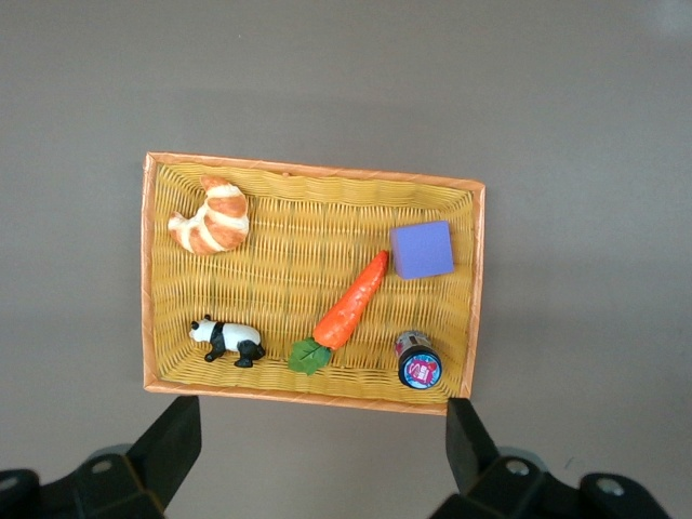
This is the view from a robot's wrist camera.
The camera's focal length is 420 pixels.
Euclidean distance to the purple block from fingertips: 342 mm
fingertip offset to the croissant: Left 143 mm / up 77 mm / forward 337 mm
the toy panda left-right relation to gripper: Left
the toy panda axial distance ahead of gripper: 356 mm
